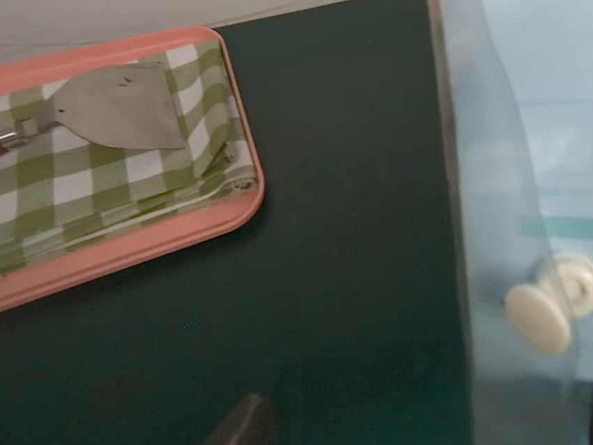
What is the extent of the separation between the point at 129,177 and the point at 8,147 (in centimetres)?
8.7

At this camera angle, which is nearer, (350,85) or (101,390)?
(101,390)

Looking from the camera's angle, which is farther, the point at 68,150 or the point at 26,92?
the point at 26,92

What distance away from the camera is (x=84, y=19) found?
1.548 feet

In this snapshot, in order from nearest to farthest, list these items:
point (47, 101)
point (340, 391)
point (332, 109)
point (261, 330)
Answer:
point (340, 391)
point (261, 330)
point (332, 109)
point (47, 101)

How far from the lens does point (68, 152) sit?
42.1 centimetres

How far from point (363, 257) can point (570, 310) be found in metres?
0.264

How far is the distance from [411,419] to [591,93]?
257mm

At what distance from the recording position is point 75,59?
0.462 meters

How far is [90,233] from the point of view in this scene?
0.380 m

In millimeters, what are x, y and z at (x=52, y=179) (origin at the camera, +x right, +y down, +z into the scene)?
(-170, -34, 408)

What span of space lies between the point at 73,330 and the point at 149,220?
77mm

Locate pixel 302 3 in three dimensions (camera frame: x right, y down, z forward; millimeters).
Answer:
(7, -217, 492)

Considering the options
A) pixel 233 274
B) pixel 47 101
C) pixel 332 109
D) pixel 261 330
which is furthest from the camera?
pixel 47 101

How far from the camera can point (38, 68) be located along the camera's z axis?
0.461 m

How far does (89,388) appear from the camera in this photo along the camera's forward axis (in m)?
0.335

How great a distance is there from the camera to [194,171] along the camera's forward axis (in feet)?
1.283

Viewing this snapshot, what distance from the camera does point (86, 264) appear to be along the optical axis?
37.0 centimetres

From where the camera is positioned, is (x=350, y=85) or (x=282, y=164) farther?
(x=350, y=85)

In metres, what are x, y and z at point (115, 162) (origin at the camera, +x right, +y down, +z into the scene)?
(-0.131, -0.046, 0.409)

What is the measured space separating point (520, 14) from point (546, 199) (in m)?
0.030

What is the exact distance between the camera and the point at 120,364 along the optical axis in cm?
33.9
